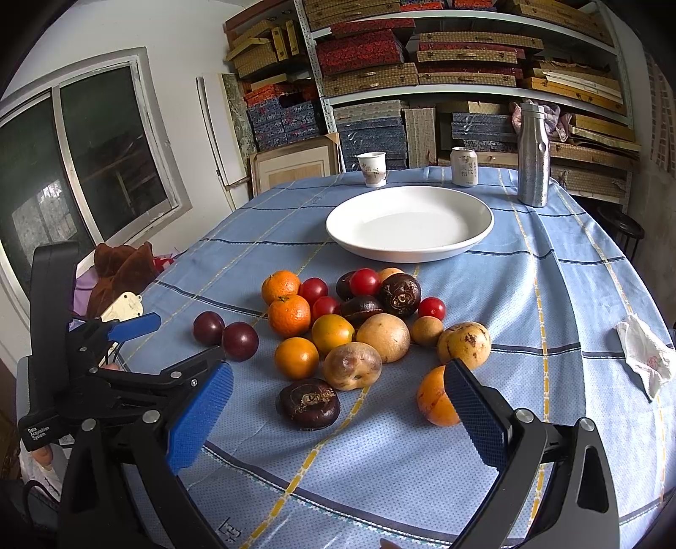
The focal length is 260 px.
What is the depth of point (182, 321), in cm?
32.1
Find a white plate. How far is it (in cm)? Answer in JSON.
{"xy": [414, 224], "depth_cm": 39.3}
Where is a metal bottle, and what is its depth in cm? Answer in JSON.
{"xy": [533, 142], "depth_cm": 32.5}
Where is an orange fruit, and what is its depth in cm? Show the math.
Pixel: (296, 357)
Edge pixels: (278, 345), (315, 370)
Span in the image = sqrt((315 - 278)^2 + (370 - 345)^2) = 45 px
True span ≈ 3.6 cm
Distance from the camera = focal length * true span / span in the image = 260 * 3.6 / 45 = 20.8 cm
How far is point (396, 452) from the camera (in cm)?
14.4
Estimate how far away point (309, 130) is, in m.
1.422
